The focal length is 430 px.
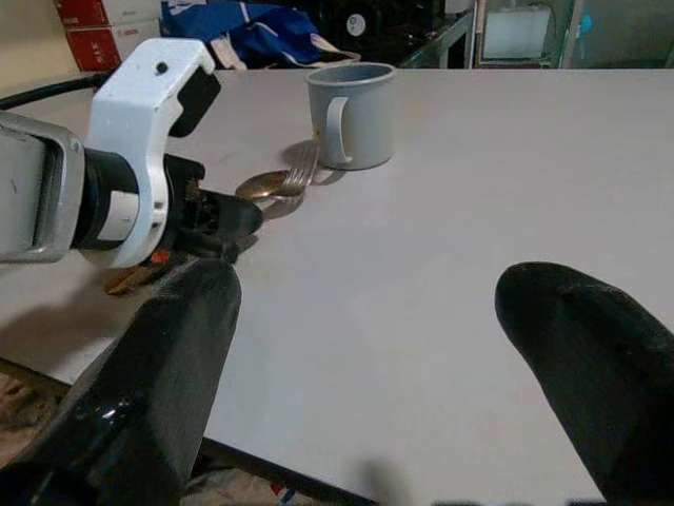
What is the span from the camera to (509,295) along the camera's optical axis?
0.321ft

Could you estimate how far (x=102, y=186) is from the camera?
19.0 centimetres

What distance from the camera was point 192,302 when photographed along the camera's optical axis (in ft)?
0.253

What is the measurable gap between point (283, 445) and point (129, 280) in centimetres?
16.4

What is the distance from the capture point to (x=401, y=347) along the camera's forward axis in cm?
22.6

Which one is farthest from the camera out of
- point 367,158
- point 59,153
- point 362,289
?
point 367,158

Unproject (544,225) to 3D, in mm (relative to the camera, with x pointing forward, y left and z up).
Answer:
(307, -151, 19)

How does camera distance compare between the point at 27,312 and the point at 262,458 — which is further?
the point at 27,312

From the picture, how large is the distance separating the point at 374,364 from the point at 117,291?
18.1 cm

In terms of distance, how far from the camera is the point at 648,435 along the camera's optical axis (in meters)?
0.062

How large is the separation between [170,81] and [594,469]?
0.717 feet

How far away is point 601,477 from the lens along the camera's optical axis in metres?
0.074

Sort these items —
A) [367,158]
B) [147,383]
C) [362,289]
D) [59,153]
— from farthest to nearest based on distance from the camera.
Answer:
[367,158] > [362,289] > [59,153] > [147,383]

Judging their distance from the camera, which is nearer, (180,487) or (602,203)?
(180,487)

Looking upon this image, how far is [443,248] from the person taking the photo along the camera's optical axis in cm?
29.6

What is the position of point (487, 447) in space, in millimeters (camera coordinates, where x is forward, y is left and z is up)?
(178, -63, -82)

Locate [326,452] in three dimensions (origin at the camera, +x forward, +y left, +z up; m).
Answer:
(0.185, 0.004, -0.087)

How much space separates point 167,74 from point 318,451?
0.191 m

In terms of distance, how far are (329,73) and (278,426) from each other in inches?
13.50

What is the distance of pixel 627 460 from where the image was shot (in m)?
0.067

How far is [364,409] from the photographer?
0.199 meters

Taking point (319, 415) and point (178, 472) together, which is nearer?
point (178, 472)
